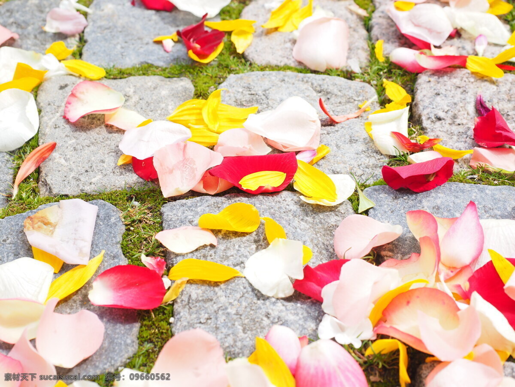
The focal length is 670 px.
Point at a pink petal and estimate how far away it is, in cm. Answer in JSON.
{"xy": [128, 288], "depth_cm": 38.0}
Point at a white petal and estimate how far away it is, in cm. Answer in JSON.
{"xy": [152, 138], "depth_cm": 45.1}
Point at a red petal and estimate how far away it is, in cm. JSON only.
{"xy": [256, 165], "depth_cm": 43.5}
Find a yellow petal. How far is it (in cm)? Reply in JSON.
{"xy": [202, 270], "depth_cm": 39.0}
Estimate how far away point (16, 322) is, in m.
0.37
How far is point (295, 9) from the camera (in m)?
0.60
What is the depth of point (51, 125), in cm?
49.6
